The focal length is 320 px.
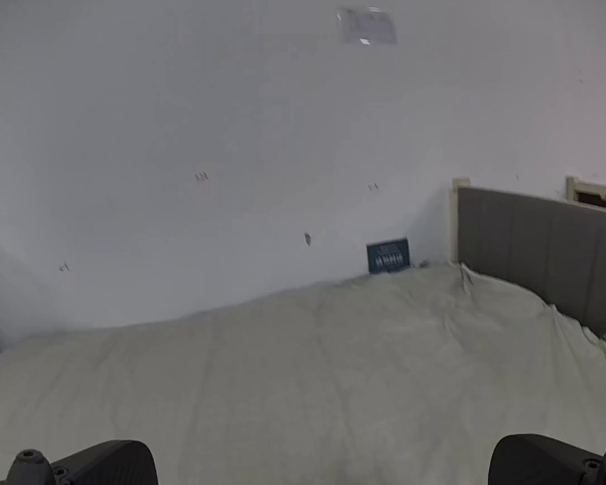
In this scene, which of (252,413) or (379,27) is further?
(379,27)

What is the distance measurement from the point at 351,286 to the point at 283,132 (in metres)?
0.59

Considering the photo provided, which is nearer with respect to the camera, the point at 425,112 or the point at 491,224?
the point at 491,224

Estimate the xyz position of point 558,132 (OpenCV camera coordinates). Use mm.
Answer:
(1289, -626, 1245)

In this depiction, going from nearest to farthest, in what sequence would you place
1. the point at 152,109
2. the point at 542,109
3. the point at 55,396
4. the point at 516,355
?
the point at 516,355, the point at 55,396, the point at 152,109, the point at 542,109

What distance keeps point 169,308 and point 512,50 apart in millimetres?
1889

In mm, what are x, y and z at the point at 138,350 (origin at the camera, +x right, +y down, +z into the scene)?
(-515, 316, 867)

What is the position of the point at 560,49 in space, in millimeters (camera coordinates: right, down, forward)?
(1338, -1115, 1146)

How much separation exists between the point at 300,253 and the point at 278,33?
821mm

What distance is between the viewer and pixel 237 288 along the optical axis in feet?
3.84

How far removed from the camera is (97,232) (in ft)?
3.45

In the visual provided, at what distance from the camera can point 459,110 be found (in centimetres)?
116.3

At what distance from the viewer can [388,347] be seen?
0.69 metres

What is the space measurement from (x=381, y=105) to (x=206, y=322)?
1.00 metres

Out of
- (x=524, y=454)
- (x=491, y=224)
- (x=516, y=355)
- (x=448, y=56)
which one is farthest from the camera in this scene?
(x=448, y=56)

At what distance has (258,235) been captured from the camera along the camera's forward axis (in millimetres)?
1150

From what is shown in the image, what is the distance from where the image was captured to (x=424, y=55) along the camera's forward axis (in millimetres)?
1096

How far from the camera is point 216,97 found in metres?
1.03

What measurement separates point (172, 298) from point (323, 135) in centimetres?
81.7

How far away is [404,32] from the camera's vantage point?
106.6 cm

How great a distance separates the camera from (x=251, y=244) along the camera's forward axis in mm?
1151

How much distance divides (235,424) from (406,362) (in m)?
0.38

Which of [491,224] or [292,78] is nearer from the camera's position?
[491,224]
